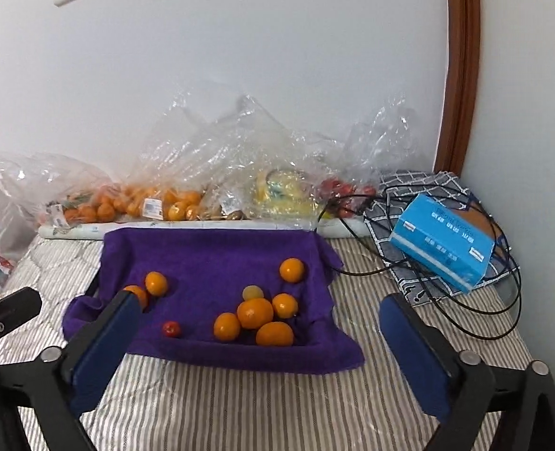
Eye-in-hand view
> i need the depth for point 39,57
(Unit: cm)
That's 38.9cm.
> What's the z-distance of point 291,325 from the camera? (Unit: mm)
352mm from the camera.
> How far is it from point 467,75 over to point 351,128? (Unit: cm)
Estimated: 29.7cm.
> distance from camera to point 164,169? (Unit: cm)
Around 52.5cm.
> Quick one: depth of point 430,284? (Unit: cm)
38.2cm, roughly.
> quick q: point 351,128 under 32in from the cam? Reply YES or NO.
YES
